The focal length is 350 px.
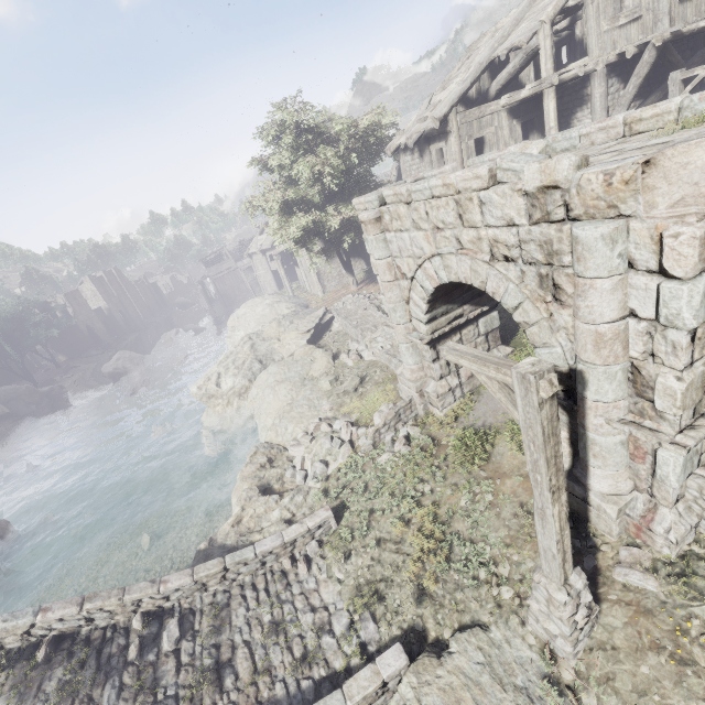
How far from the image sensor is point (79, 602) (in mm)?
7488

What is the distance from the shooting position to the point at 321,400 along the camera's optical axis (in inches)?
595

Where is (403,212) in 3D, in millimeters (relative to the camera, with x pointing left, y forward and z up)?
(-1138, 7832, 3121)

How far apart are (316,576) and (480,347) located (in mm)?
7580

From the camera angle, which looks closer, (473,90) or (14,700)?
(14,700)

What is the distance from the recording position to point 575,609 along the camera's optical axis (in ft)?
16.3

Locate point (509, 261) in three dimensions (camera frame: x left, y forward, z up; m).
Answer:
(-2.61, 5.85, 1.51)

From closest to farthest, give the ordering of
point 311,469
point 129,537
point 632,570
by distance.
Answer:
point 632,570 < point 311,469 < point 129,537

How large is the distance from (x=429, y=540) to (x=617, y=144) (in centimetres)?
784

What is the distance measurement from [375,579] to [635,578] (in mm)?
4873

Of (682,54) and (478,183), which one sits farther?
(682,54)

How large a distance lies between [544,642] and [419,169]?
18.9m

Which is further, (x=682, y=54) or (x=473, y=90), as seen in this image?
(x=473, y=90)

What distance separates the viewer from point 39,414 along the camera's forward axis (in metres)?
37.1

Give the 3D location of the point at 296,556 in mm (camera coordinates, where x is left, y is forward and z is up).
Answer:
(1456, 9227, -5349)

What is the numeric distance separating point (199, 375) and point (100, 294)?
4916cm

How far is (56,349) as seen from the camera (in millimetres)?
59969

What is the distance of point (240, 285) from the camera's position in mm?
60969

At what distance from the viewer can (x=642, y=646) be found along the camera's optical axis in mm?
4910

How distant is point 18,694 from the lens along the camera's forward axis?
253 inches

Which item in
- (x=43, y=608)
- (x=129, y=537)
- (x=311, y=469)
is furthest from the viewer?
(x=129, y=537)

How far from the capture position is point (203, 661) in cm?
717

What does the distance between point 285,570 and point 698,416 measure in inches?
351
